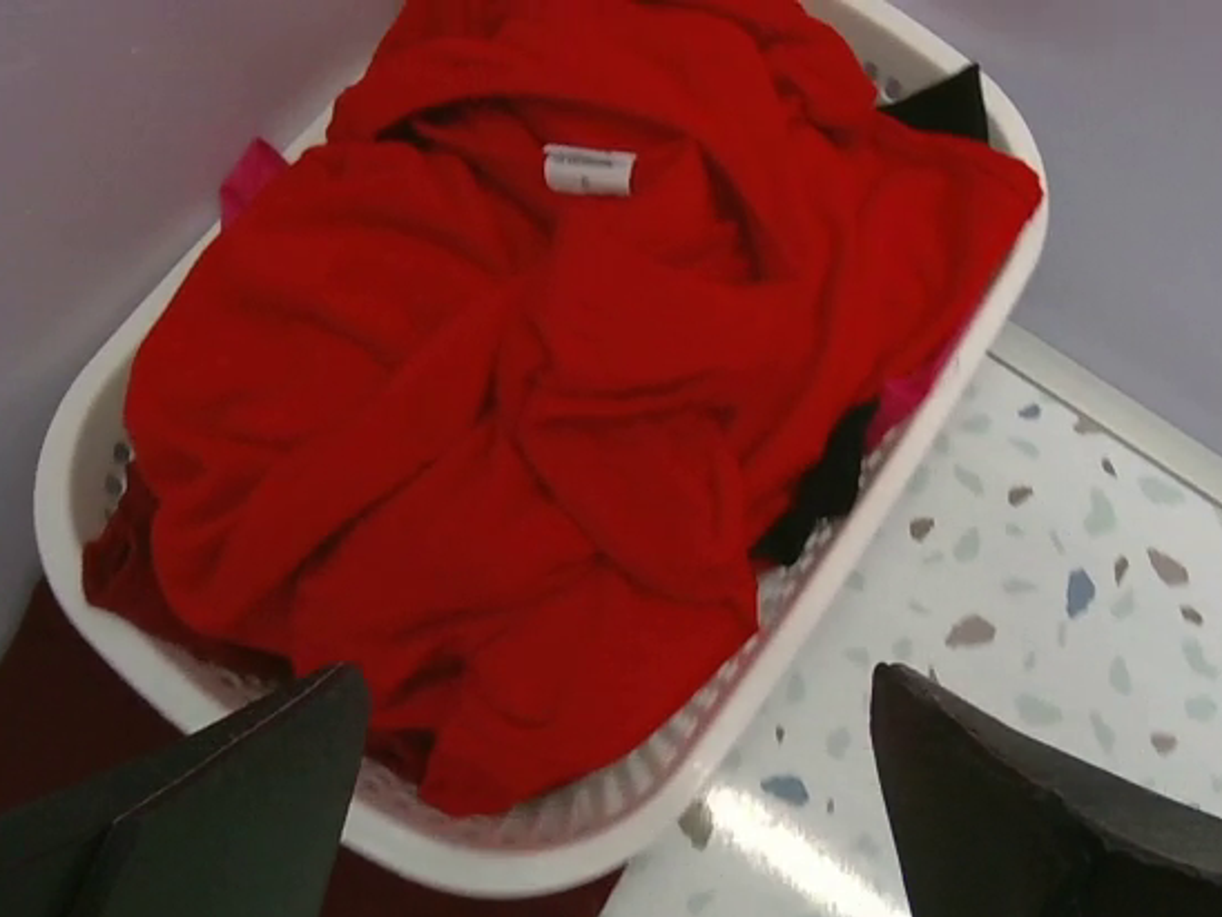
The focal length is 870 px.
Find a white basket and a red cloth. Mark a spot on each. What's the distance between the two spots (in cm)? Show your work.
White basket: pixel (567, 837), depth ≈ 26.2 cm
Red cloth: pixel (473, 425), depth ≈ 24.5 cm
Difference across the image ≈ 12.4 cm
Depth difference = 26.2 - 24.5 = 1.7 cm
Distance = √(difference across the image² + depth difference²) = √(12.4² + 1.7²) = 12.5 cm
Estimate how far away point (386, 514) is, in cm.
24.2
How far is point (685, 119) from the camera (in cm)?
24.3
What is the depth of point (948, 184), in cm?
31.1
